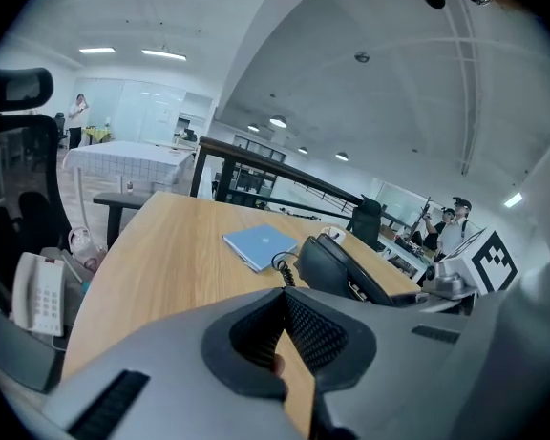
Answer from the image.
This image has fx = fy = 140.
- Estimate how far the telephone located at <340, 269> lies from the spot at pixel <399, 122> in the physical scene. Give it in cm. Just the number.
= 458.3
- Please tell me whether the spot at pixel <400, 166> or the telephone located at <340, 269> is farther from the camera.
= spot at pixel <400, 166>
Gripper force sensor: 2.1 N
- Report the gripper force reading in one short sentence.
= The gripper force sensor reads 2.1 N.
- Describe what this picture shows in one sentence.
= A wide-angle view past a grey and black gripper shows a wooden desk with a light blue square object and a black telephone on it, in a bright room with people in the background.
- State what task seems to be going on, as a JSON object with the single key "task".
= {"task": "handling a black telephone on a desk with a gripper"}
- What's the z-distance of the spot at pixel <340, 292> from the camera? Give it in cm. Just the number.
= 12.7
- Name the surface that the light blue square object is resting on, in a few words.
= A light wooden desk
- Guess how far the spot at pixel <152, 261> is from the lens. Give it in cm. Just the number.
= 23.5
